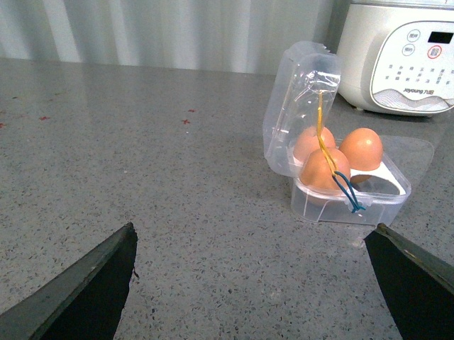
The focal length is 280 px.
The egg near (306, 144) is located 0.18 m from the end effector's fingertips.
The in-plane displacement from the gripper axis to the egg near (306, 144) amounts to 0.07 m right and 0.04 m down.
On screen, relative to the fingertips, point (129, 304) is lower.
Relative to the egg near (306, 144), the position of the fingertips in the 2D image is lower.
